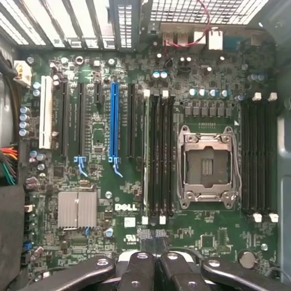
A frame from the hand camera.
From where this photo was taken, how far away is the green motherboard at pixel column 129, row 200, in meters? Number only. 0.293
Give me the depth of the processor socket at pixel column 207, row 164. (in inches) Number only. 11.8
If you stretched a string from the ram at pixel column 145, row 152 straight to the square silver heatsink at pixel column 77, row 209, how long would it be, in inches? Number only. 4.1
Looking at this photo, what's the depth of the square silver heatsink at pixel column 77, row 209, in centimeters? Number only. 28.0
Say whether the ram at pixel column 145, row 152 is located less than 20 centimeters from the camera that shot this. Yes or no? No.
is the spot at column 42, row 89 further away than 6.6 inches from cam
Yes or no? Yes.
